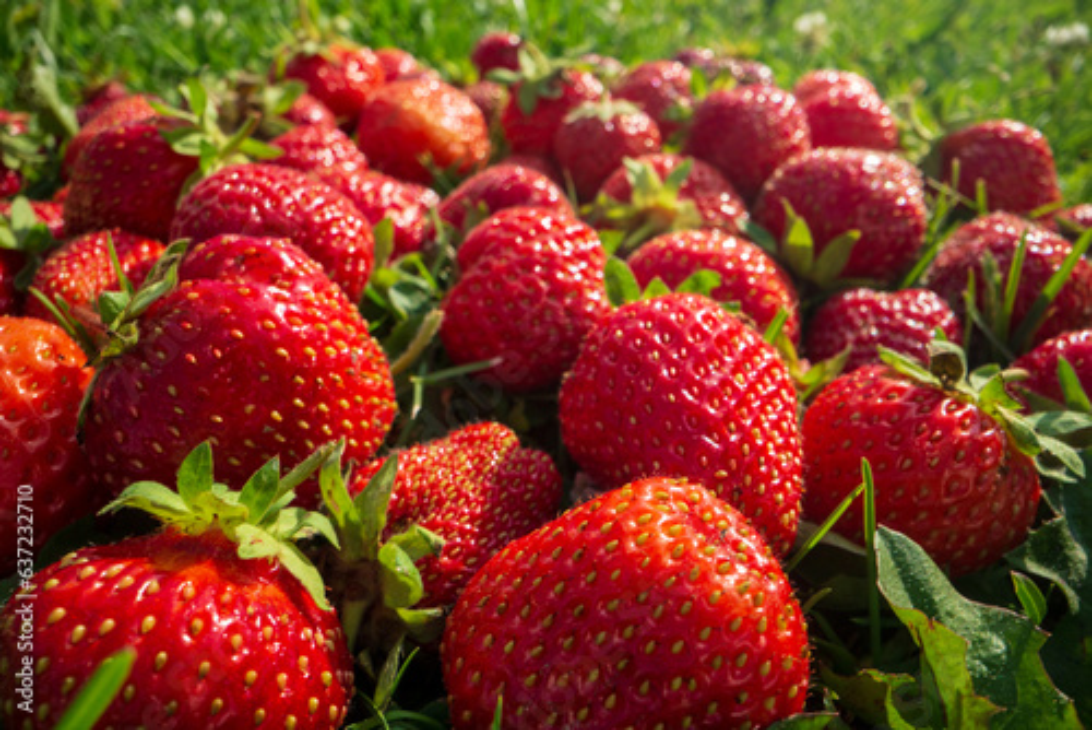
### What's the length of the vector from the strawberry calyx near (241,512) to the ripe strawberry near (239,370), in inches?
0.9 inches

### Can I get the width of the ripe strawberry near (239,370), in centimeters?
3.6 centimeters

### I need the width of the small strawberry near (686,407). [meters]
0.034 meters

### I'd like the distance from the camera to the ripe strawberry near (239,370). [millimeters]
151 millimeters

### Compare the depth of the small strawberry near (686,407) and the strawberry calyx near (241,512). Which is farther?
The small strawberry

